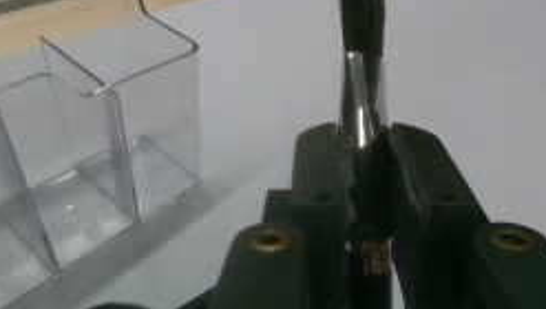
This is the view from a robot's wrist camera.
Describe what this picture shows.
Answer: A dark gripper holds a brush with dark bristles and a shiny metal band upright, with a clear divided container standing to the left on a pale surface.
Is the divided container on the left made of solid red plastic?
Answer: No, it's clear plastic.
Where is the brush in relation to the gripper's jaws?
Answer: The brush is held between the two jaws of the gripper.
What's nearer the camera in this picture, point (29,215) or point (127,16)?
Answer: point (29,215)
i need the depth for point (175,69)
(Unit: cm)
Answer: 20.7cm
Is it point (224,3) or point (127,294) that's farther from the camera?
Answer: point (224,3)
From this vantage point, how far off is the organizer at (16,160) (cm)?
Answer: 17.5cm
